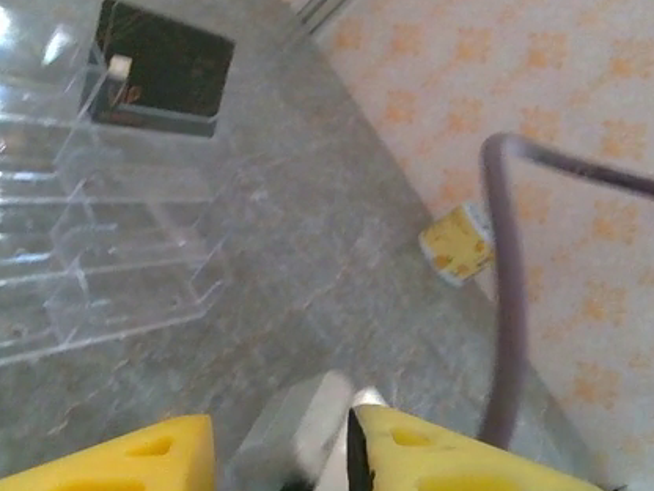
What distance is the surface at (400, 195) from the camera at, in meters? Close to 0.741 meters.
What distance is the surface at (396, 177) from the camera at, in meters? Close to 0.778 meters.
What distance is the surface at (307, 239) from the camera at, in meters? Close to 0.506 meters.
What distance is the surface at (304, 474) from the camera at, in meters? Close to 0.154 meters.
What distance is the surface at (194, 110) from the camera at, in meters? Close to 0.314 meters.
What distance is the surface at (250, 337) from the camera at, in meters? Close to 0.379 meters.
